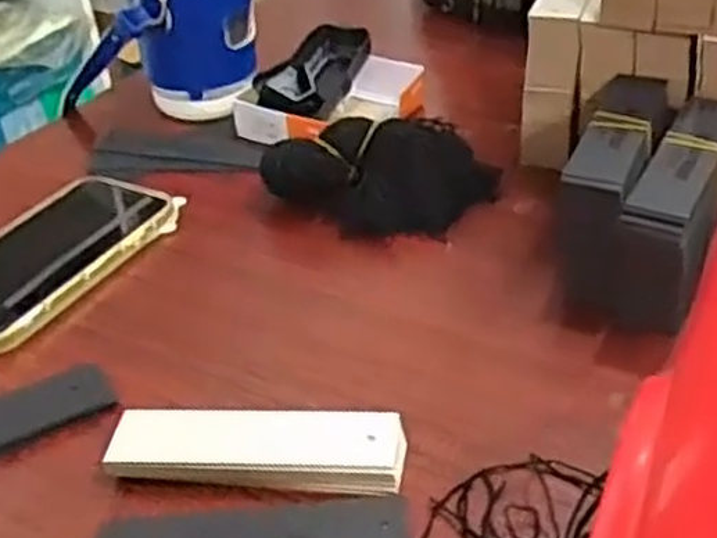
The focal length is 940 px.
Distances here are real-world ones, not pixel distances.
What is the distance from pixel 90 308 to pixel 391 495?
0.233 m

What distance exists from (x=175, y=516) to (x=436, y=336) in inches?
6.97

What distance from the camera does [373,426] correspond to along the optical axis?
41.6 centimetres

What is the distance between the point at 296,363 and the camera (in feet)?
1.655

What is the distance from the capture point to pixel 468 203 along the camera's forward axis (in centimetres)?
58.1

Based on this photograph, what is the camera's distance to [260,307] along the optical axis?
541 millimetres

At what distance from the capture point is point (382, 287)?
544 mm

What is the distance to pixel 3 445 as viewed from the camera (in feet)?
1.473

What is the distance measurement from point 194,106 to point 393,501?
0.415 meters

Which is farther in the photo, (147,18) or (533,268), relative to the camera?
(147,18)

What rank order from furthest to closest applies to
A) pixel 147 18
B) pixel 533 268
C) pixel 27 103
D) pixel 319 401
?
pixel 27 103
pixel 147 18
pixel 533 268
pixel 319 401

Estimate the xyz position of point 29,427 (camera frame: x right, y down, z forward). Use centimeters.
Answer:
(-15.4, 7.5, 45.4)

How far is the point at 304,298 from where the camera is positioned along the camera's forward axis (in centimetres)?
54.5

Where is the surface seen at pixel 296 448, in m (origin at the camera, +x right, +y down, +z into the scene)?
(-0.027, 0.078, 0.411)

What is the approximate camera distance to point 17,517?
41.7cm

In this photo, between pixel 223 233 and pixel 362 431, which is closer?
pixel 362 431

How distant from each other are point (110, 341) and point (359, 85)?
1.016 feet

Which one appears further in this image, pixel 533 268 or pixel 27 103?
pixel 27 103

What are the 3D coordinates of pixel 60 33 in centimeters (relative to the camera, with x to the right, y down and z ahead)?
(-53.8, -42.6, 172.1)

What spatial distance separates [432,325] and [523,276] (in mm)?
61

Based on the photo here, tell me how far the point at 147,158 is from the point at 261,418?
34.1cm

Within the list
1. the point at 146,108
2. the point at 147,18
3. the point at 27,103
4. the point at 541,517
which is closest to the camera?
the point at 541,517

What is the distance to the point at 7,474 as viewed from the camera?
44.0 cm
